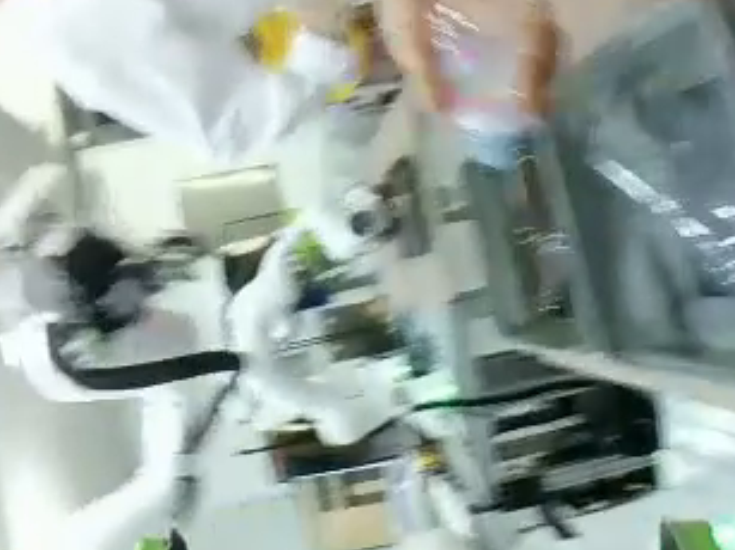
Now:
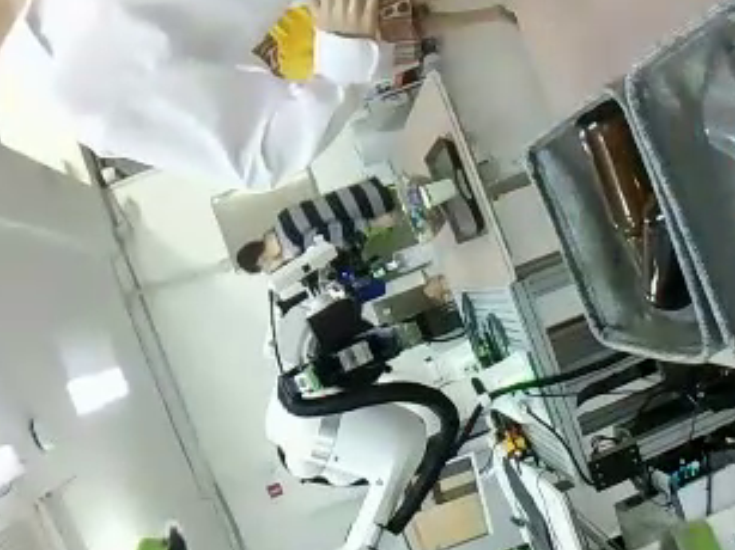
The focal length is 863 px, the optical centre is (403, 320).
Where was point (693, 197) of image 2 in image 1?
[586, 215]
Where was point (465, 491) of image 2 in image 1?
[375, 499]
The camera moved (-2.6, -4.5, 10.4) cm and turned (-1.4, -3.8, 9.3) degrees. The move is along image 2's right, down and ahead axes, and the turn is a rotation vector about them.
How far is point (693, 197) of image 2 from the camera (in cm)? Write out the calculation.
Same point in image 1: (586, 215)
Lens distortion: too large to triangulate
Estimated depth ≈ 55.6 cm
